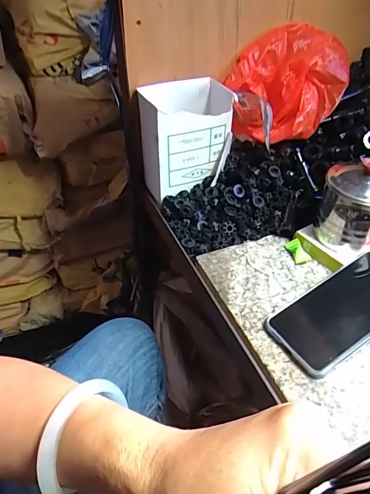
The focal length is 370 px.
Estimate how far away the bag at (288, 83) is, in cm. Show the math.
Opposite edges: (223, 81), (349, 81)
Actual span ≈ 18.5 cm
Span in pixels = 349 − 223 = 126 px
Distance = focal length × actual span ÷ span in pixels = 370 × 18.5 ÷ 126 = 54.3 cm
